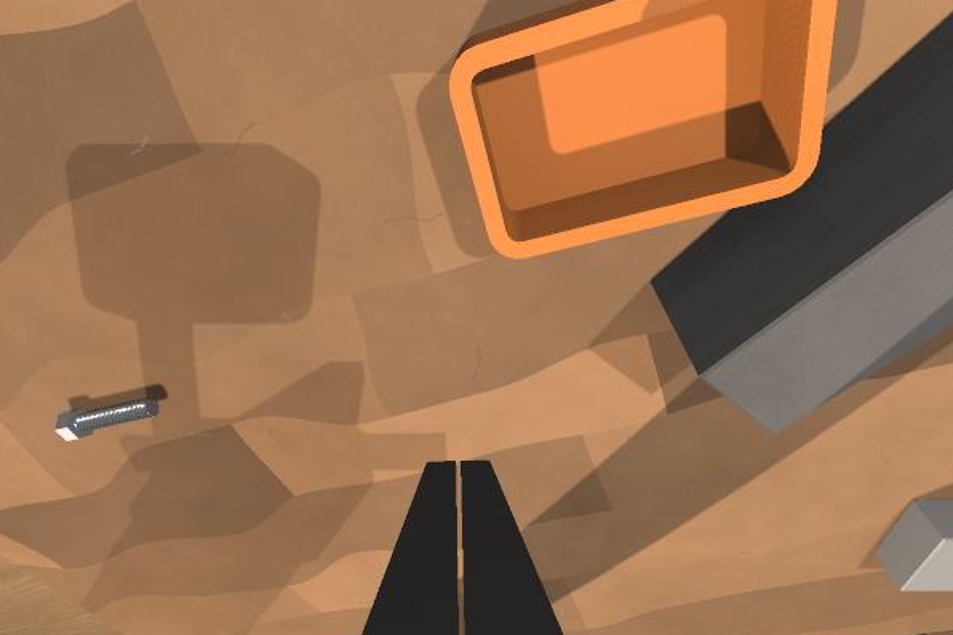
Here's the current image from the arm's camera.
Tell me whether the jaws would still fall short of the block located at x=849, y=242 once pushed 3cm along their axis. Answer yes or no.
yes
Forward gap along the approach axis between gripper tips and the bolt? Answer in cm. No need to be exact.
Close to 11cm.
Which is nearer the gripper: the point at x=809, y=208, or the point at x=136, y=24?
That would be the point at x=809, y=208.
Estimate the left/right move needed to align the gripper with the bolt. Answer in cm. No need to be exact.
My estimate is 16cm left.
